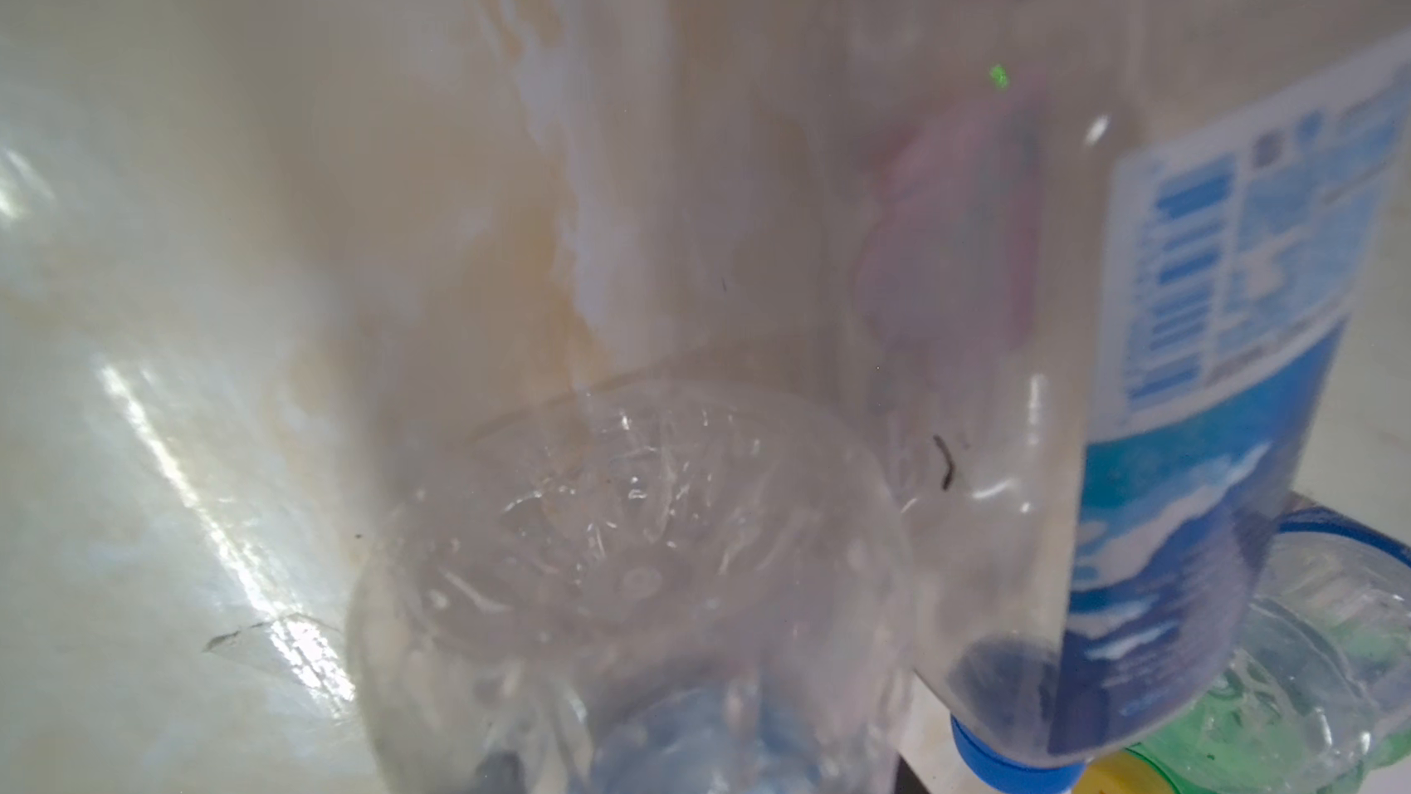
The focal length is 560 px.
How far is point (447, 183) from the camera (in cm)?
7.1
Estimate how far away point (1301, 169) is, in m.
0.052
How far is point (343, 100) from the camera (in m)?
0.064
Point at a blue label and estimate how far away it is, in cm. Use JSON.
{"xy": [1247, 210], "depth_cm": 5.2}
